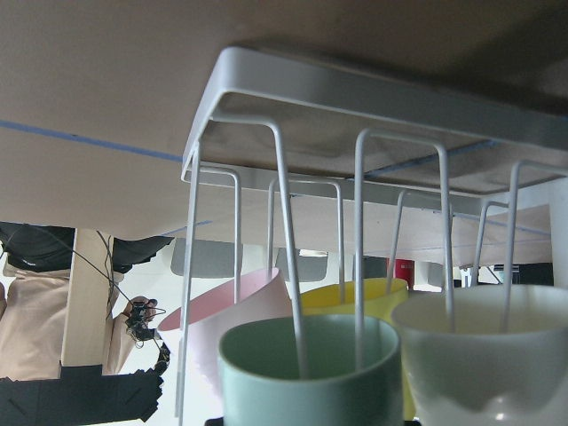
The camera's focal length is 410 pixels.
Q1. Tell me the distance from the camera to the point at (533, 392).
(A) 20.1 centimeters
(B) 13.3 centimeters
A1. (B)

Q2. Tell me the distance from the camera to the point at (504, 137).
(A) 57.2 centimeters
(B) 30.1 centimeters
(C) 15.8 centimeters
(D) 8.3 centimeters
A2. (C)

Q3. Tell me the distance from the camera to the point at (294, 338).
(A) 17.2 centimeters
(B) 8.5 centimeters
A3. (A)

Q4. Tell me the distance from the camera to the point at (371, 375).
(A) 12.2 centimeters
(B) 6.4 centimeters
A4. (A)

Q5. Tell me the distance from the camera to the point at (250, 386).
(A) 39.9 centimeters
(B) 12.4 centimeters
(C) 71.6 centimeters
(D) 22.2 centimeters
A5. (B)

Q6. Tell me the distance from the camera to the point at (82, 323).
(A) 66.0 centimeters
(B) 113.5 centimeters
(C) 38.3 centimeters
A6. (B)

Q7. What's the camera depth reading for the point at (55, 408)?
(A) 71.2 centimeters
(B) 106.1 centimeters
A7. (B)

